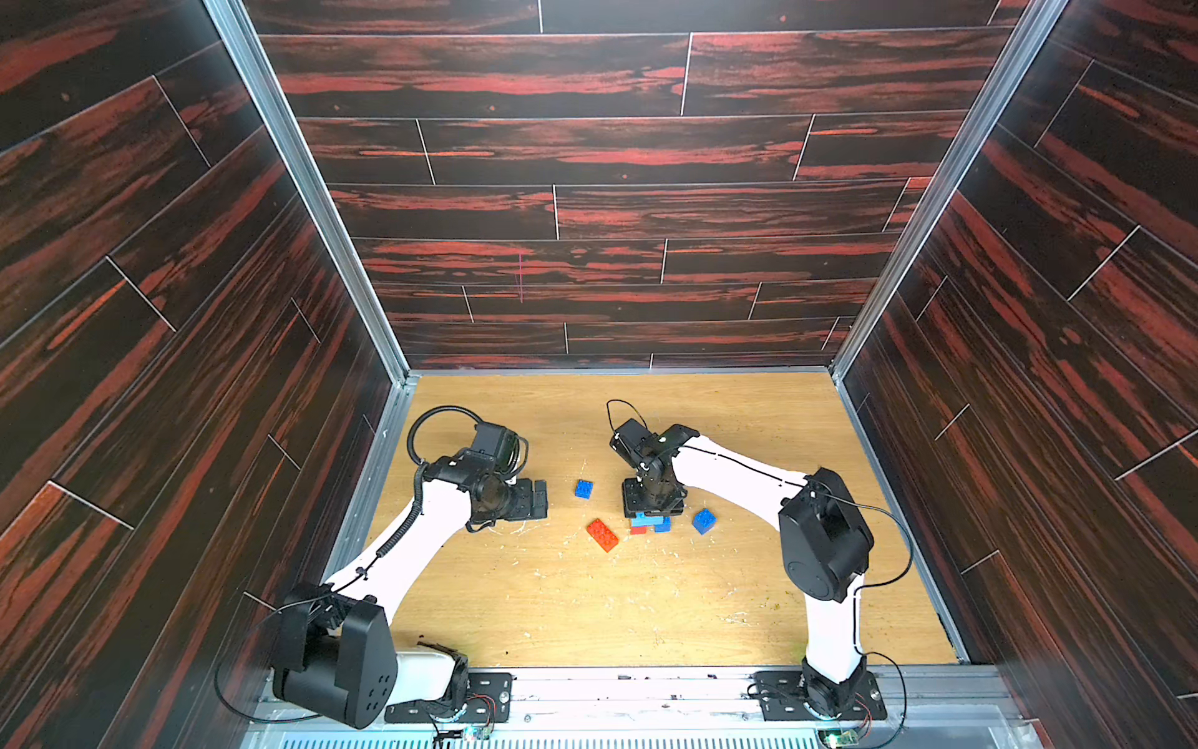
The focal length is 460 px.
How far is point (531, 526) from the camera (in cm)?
95.1
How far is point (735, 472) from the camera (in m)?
0.581
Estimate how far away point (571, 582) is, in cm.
88.3
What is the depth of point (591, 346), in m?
1.188
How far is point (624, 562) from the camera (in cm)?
90.3
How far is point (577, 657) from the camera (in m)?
0.800
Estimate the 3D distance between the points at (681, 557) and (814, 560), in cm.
43.4
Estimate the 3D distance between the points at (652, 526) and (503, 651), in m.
0.360
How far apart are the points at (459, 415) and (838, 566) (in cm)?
60.1
